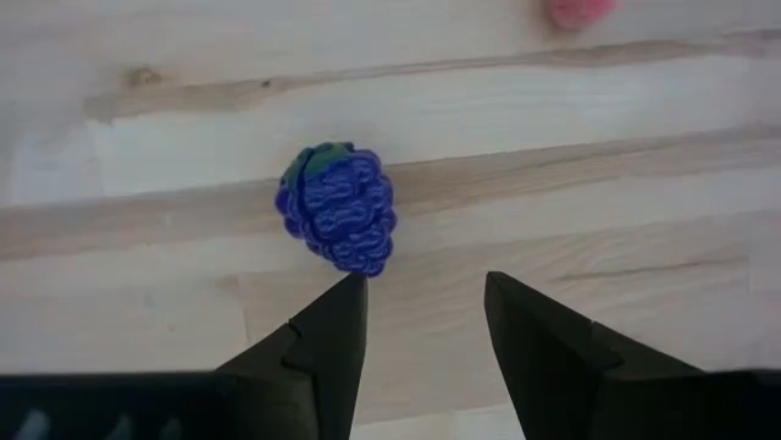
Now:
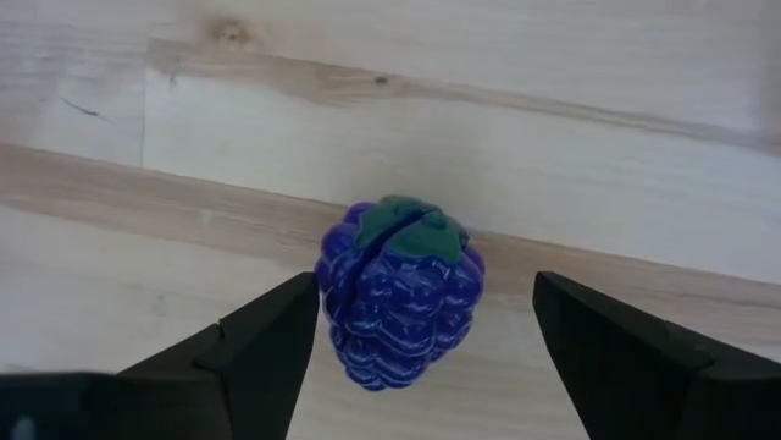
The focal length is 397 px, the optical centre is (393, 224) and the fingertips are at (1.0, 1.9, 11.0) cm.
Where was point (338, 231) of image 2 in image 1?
[280, 194]
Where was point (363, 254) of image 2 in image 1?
[297, 190]
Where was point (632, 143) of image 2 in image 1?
[448, 81]
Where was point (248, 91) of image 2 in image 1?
[172, 117]
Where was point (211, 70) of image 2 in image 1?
[139, 109]
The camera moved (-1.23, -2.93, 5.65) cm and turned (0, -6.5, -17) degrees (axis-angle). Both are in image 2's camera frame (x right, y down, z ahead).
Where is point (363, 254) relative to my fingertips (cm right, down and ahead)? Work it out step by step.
Same point in image 1: (297, 190)
Lens distortion: small
Corrected for the turn = (297, 190) rotated by (0, 6.5, 17) degrees = (357, 171)
Shift in y = 171 − 254 = -83 px
Pixels from centre = 171 − 224 = -53 px
Depth = (focal length × move down − pixels from centre × move ahead) / shift = (397 × (-2.93) − (-53) × 5.65) / (-83) = (-1163.21 − (-299.45)) / (-83) = -863.76 / (-83) = 10.4 cm
Right of the camera = (x − centre x) × depth / focal length = (363 − 393) × 10.4 / 397 = -0.8 cm
Down from the camera = (y − centre y) × depth / focal length = (254 − 224) × 10.4 / 397 = 0.8 cm
Offset = (right, down, depth) − fingertips = (-0.8, 0.8, 10.4) − (1.0, 1.9, 11.0) = (-1.8, -1.1, -0.6) cm
Between the fingers? maybe
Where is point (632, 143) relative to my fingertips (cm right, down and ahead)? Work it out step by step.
Same point in image 1: (448, 81)
Lens distortion: small
Corrected for the turn = (448, 81) rotated by (0, 6.5, 17) degrees = (535, 107)
Shift in x = 535 − 632 = -97 px
Pixels from centre = 535 − 393 = 142 px
Depth = (focal length × move right − pixels from centre × move ahead) / shift = (397 × (-1.23) − 142 × 5.65) / (-97) = (-488.31 − 802.3) / (-97) = -1290.61 / (-97) = 13.3 cm
Right of the camera = (x − centre x) × depth / focal length = (632 − 393) × 13.3 / 397 = 8.0 cm
Down from the camera = (y − centre y) × depth / focal length = (143 − 224) × 13.3 / 397 = -2.7 cm
Offset = (right, down, depth) − fingertips = (8.0, -2.7, 13.3) − (1.0, 1.9, 11.0) = (7.0, -4.6, 2.3) cm
Between the fingers? no
